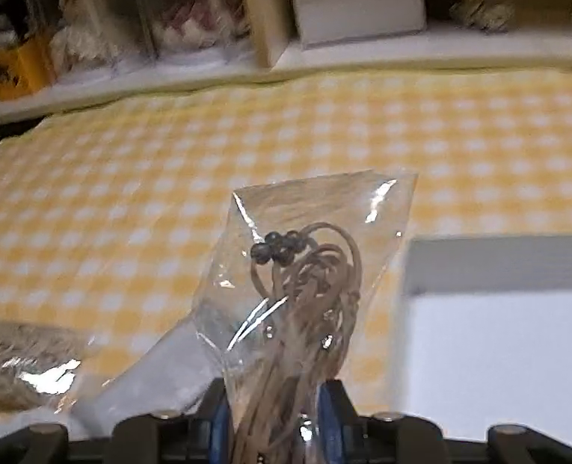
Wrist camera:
1. Is the surface at column 306, row 317 further away from the camera than the surface at column 265, row 80?
no
2. Compute the depth of the surface at column 531, row 463 in camera coordinates.
Roughly 0.074 m.
3. How far off is the surface at column 53, row 125 from the surface at column 265, row 80?
I get 0.316 m.
4. How far do you reckon the surface at column 469, row 385 is from the surface at column 306, row 317?
About 0.215 m apart.
